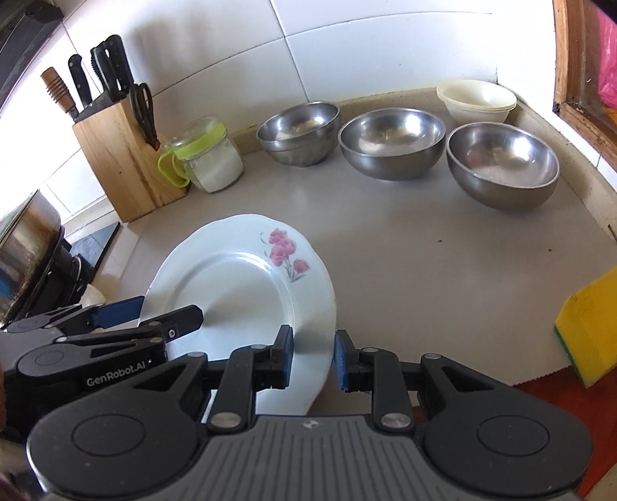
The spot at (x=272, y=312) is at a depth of 16.6cm.
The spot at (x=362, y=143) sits 31.2cm from the camera.
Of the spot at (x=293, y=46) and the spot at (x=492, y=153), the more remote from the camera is the spot at (x=293, y=46).
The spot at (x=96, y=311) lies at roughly 18.3cm from the camera.
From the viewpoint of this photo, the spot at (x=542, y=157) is 19.8cm away.
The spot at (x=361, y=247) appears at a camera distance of 25.7cm.
